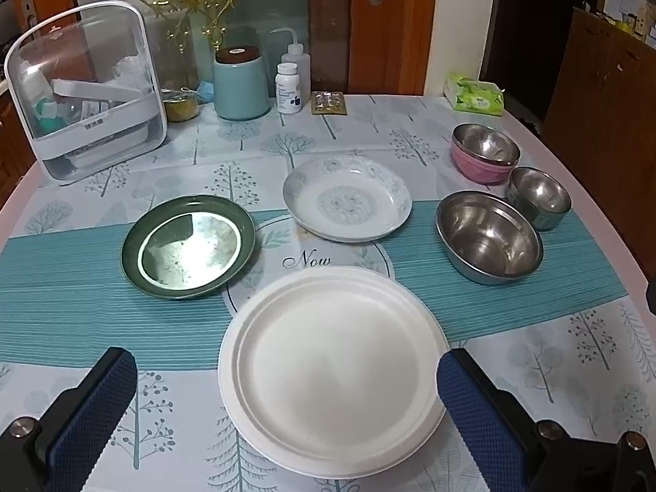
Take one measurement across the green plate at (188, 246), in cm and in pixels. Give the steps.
True size ≈ 17.6 cm
Edge pixels: (121, 262), (255, 231)
Size in the image = sqrt((255 - 121)^2 + (262 - 231)^2) = 138 px
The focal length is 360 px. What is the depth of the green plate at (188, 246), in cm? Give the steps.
Depth = focal length * true size / size in the image = 360 * 17.6 / 138 = 45.9 cm
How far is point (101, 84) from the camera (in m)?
0.500
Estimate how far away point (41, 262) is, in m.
0.450
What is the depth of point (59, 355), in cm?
34.9
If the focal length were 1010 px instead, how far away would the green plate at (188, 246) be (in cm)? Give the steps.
Depth = focal length * true size / size in the image = 1010 * 17.6 / 138 = 128.8 cm
